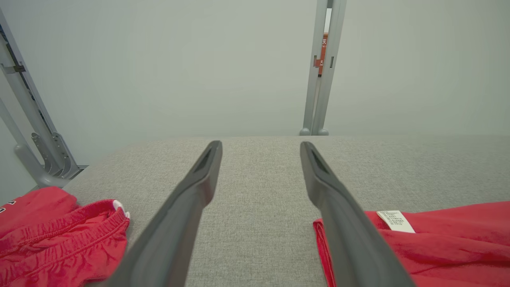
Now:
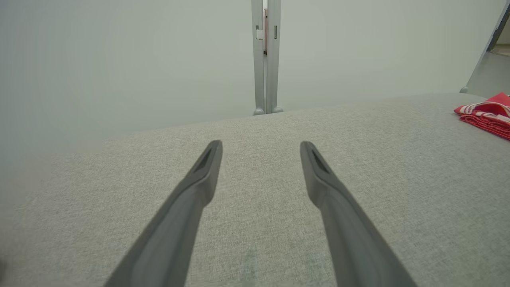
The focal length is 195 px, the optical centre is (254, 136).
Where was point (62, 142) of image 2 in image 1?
[137, 135]
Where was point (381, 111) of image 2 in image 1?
[432, 147]
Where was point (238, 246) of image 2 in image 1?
[302, 238]
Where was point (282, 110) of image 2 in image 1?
[328, 132]
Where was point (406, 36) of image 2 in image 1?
[465, 73]
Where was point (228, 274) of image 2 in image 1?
[296, 256]
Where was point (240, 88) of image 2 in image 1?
[291, 108]
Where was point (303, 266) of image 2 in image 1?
hidden
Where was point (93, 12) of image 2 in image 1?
[183, 36]
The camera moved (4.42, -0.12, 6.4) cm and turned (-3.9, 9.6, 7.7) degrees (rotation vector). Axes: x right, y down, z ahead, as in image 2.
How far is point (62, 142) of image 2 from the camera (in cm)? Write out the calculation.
Match in image 1: (137, 135)
Lens distortion: too large to triangulate
Estimated depth ≈ 60.3 cm
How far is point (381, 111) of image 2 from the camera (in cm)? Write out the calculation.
Match in image 1: (432, 147)
Lens distortion: too large to triangulate
Estimated depth ≈ 37.8 cm
